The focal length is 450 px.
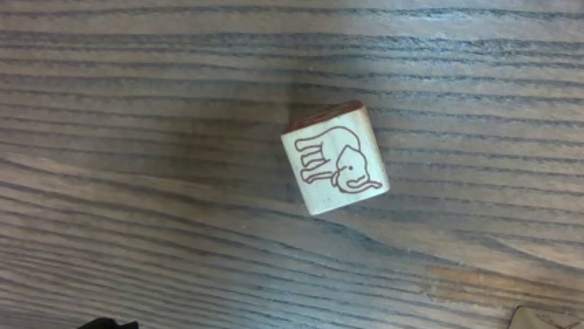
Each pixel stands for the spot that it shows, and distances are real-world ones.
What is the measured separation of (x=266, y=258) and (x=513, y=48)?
0.131m

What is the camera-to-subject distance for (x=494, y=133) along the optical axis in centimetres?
17.2

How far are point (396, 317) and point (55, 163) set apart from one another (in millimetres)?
158

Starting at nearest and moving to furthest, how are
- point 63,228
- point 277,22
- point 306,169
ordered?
point 306,169
point 277,22
point 63,228

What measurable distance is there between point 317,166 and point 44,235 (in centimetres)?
12.7

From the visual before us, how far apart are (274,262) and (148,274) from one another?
0.056 metres

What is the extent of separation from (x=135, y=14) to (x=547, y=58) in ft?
0.517

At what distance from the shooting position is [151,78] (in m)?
0.180

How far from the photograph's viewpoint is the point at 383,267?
0.190m

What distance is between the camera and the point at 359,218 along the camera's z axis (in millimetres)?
186

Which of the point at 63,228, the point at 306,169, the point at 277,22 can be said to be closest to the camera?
the point at 306,169

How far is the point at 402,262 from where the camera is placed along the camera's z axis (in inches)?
7.42

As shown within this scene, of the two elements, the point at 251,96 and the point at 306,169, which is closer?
the point at 306,169

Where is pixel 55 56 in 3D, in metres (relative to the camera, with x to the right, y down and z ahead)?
(-0.089, -0.040, 0.182)

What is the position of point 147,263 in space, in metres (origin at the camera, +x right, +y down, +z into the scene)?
(-0.062, 0.043, 0.199)

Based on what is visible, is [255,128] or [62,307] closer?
[255,128]

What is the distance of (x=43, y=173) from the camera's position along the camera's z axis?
0.193 m

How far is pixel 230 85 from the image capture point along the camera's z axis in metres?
0.178

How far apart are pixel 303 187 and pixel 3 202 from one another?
5.18 inches

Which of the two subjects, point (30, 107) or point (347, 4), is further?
point (30, 107)

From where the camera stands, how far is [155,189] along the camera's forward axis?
0.191m

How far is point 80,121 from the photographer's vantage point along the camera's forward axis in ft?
0.613

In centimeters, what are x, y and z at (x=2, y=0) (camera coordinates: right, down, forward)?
(-10.6, -6.0, 17.9)
